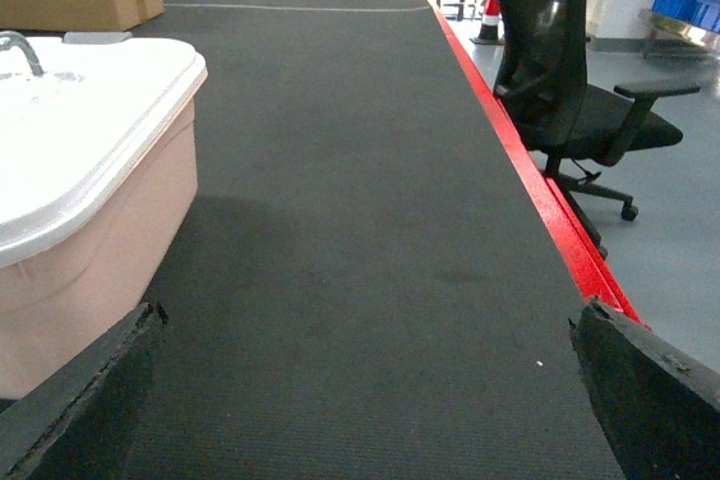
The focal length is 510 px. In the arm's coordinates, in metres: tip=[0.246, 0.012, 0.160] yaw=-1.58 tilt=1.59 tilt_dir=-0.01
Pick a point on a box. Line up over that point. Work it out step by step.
Box: pixel (44, 267)
Going straight down, the gripper lands: below the image
Error right in the image ≈ -0.152 m
Error up in the image ≈ 0.136 m
Image right, in the arm's axes = (cos(yaw), sin(yaw)) = (cos(-1.58), sin(-1.58)) = (-0.009, -1.000)
Image up, in the arm's axes = (-sin(yaw), cos(yaw)) = (1.000, -0.009)
Move = error right × image right + error up × image up = -0.152 × (-0.009, -1.000) + 0.136 × (1.000, -0.009) = (0.137, 0.151) m
Target = tip + move = (0.246, 0.012) + (0.137, 0.151) = (0.383, 0.163) m
Length of the move = √(0.137² + 0.151²) = 0.204 m
Lined up to begin with (within 0.02 m)? 0.204 ≥ 0.02, so no
